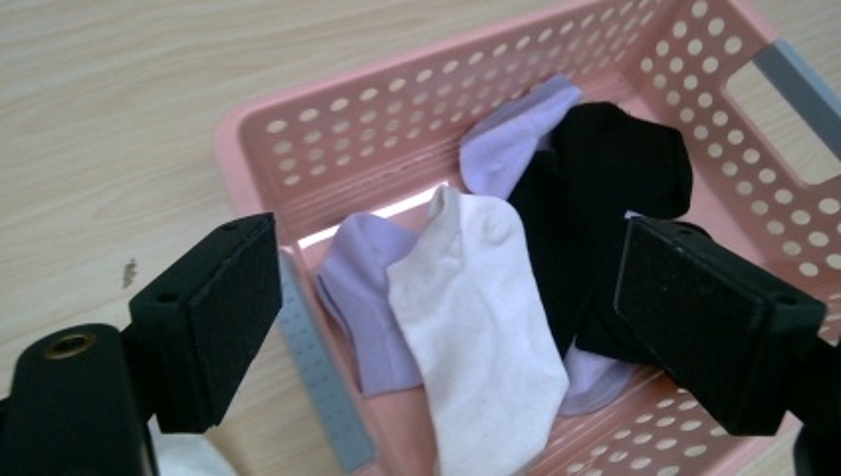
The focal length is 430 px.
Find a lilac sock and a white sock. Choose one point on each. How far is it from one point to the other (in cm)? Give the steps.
Lilac sock: at (371, 242), depth ≈ 23.7 cm
White sock: at (463, 288), depth ≈ 22.7 cm
Gap in the image plane ≈ 5.5 cm
Depth gap = 23.7 − 22.7 = 1.0 cm
Total distance = √(gap in the image plane² + depth gap²) = √(5.5² + 1.0²) = 5.6 cm
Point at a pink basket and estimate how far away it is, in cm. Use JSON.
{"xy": [340, 145], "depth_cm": 22.9}
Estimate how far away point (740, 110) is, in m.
0.26
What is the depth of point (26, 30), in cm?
26.9
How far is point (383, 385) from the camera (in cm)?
22.0
